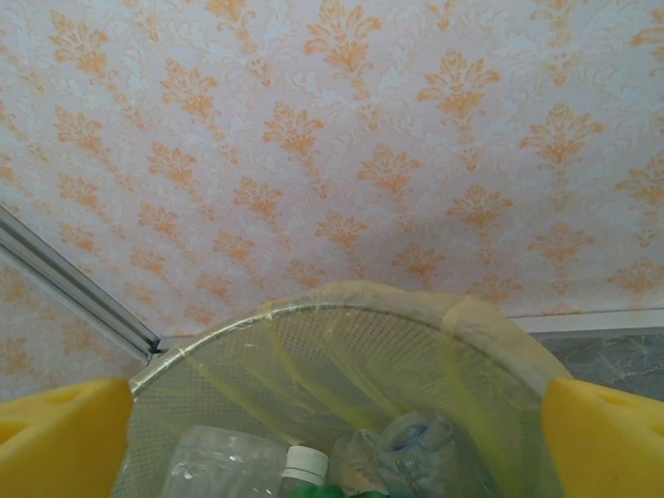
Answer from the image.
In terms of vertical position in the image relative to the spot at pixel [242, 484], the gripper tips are further up.
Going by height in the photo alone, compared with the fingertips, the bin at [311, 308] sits higher.
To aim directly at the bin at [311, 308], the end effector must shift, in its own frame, down.
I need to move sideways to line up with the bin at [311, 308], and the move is 13 mm to the left.
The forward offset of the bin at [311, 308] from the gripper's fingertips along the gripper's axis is 107 mm.
